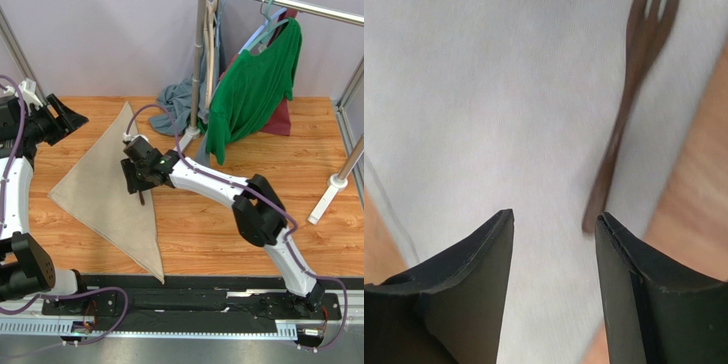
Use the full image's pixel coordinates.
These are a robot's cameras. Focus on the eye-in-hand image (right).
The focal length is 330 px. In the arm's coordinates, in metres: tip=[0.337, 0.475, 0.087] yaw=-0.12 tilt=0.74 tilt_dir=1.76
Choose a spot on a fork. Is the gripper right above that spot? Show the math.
Fork: pixel (622, 113)
Where the gripper would land: (581, 190)
Error right in the picture ~ 0.025 m
Error up in the picture ~ 0.047 m
Picture right, in the arm's axes = (cos(yaw), sin(yaw)) = (cos(-0.12), sin(-0.12)) = (0.993, -0.120)
Picture up, in the arm's axes = (-sin(yaw), cos(yaw)) = (0.120, 0.993)
Move = error right * picture right + error up * picture up = 0.025 * (0.993, -0.120) + 0.047 * (0.120, 0.993) = (0.030, 0.044) m
Goal = tip + move = (0.337, 0.475) + (0.030, 0.044) = (0.367, 0.519) m
Distance to move = sqrt(0.030**2 + 0.044**2) = 0.053 m
Lined up (within 0.02 m)? 0.053 >= 0.02, so no
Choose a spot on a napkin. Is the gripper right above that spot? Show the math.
Napkin: pixel (485, 113)
Where the gripper would land: (581, 190)
Error right in the picture ~ -0.064 m
Error up in the picture ~ 0.050 m
Picture right, in the arm's axes = (cos(yaw), sin(yaw)) = (cos(-0.12), sin(-0.12)) = (0.993, -0.120)
Picture up, in the arm's axes = (-sin(yaw), cos(yaw)) = (0.120, 0.993)
Move = error right * picture right + error up * picture up = -0.064 * (0.993, -0.120) + 0.050 * (0.120, 0.993) = (-0.058, 0.057) m
Goal = tip + move = (0.337, 0.475) + (-0.058, 0.057) = (0.279, 0.532) m
Distance to move = sqrt((-0.058)**2 + 0.057**2) = 0.081 m
Lined up (within 0.02 m)? 0.081 >= 0.02, so no
